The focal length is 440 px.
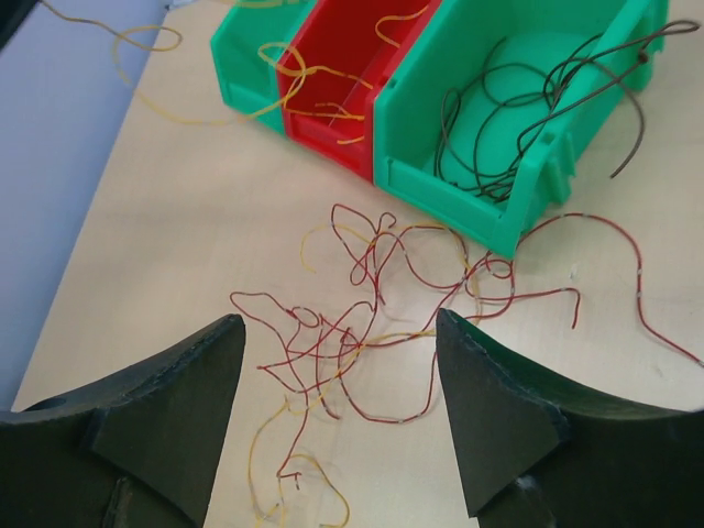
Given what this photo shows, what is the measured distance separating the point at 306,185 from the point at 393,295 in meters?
0.149

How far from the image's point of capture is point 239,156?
480 mm

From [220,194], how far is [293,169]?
100mm

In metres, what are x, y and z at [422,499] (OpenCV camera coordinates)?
(0.044, 0.148, 0.275)

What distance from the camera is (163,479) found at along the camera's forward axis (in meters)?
0.087

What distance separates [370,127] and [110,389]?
259mm

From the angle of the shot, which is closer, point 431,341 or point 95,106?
point 431,341

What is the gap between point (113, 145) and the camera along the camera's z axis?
64.9 centimetres

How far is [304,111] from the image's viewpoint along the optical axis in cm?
38.3

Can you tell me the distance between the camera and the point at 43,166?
62.5 cm

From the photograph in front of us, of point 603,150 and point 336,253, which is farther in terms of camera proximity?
point 336,253

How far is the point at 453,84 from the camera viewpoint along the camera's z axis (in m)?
0.323

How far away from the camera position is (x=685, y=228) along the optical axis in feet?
0.809

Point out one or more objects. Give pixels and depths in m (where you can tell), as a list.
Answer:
- cables (360,345)
- green bin (429,187): 0.295 m

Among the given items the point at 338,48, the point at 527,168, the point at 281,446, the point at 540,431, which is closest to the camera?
the point at 540,431

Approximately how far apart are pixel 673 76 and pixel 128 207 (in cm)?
58.7

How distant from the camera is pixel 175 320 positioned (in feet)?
1.486

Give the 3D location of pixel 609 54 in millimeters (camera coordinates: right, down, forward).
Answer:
(132, -110, 221)
